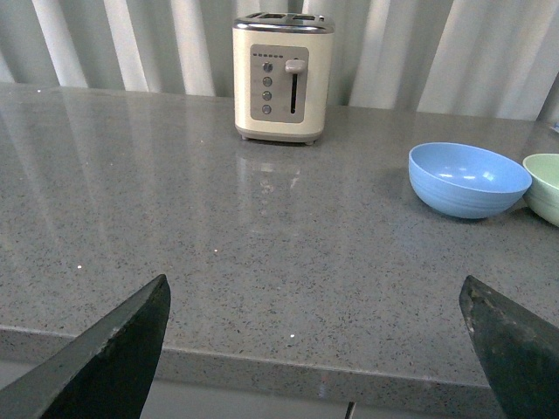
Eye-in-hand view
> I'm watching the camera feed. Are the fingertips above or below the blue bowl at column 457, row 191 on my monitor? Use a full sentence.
The fingertips appear below the blue bowl at column 457, row 191 in the frame.
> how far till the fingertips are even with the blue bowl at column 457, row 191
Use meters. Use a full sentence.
Only counting the approach direction, the blue bowl at column 457, row 191 is forward of the fingertip plane by 0.245m.
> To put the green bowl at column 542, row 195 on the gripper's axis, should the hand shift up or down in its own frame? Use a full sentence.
To aim directly at the green bowl at column 542, row 195, the end effector must shift, in its own frame, down.
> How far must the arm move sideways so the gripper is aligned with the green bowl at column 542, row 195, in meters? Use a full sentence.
I need to move sideways to line up with the green bowl at column 542, row 195, and the move is 0.284m to the right.
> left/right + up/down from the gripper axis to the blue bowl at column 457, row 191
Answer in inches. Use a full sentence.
The alignment correction needed for the blue bowl at column 457, row 191 in the gripper frame is 6.9in to the right and 3.5in down.
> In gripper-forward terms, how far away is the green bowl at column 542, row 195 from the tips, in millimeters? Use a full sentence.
Along the gripper's pointing direction, the green bowl at column 542, row 195 lies ahead of the fingertips by 264mm.
